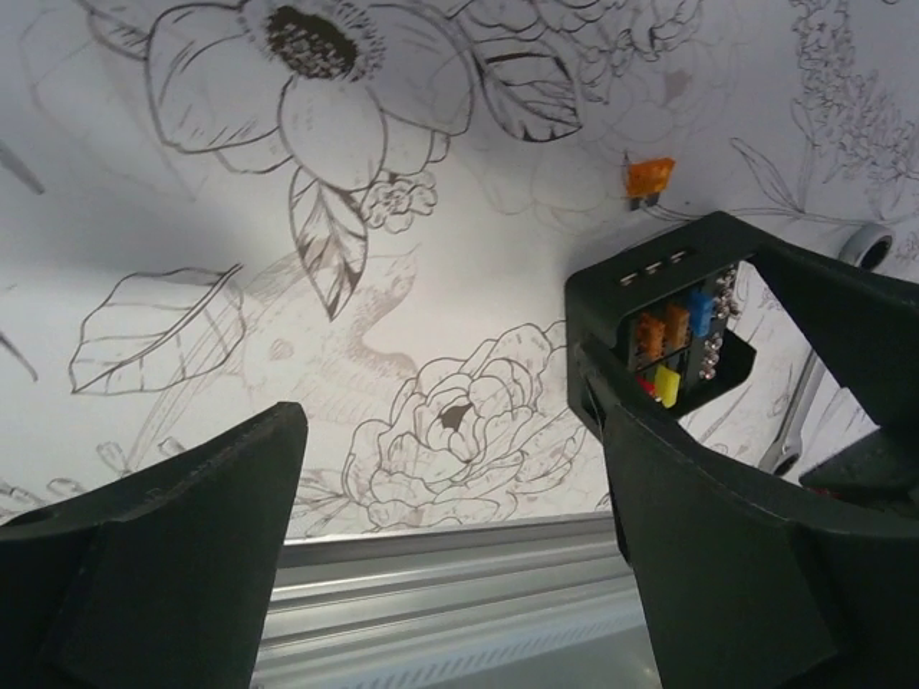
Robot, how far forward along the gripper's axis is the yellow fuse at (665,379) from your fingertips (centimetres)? 6.7
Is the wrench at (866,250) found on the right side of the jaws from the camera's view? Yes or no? Yes.
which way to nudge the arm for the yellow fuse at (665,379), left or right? right
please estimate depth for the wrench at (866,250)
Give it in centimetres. 31.0
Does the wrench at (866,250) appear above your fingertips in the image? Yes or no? Yes.
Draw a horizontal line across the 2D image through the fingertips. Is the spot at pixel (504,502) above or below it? Below.
